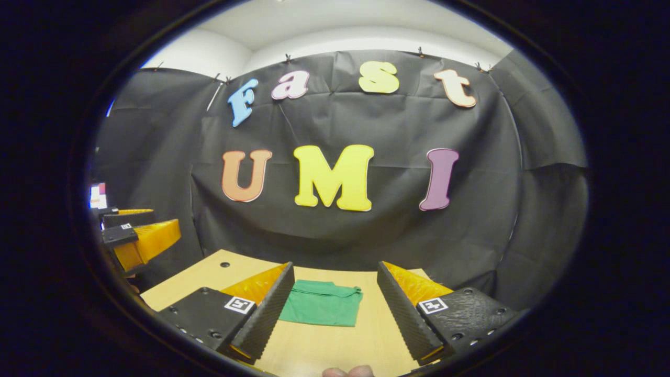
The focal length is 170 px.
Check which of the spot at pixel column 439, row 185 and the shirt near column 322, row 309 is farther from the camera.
spot at pixel column 439, row 185

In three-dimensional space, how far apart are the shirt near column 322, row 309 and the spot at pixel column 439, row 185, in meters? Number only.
0.717

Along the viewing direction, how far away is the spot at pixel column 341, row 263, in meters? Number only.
0.760

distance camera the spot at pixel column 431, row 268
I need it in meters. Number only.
0.673

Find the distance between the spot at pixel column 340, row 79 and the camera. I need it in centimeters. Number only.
65.2

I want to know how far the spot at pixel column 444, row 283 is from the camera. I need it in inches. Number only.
23.6

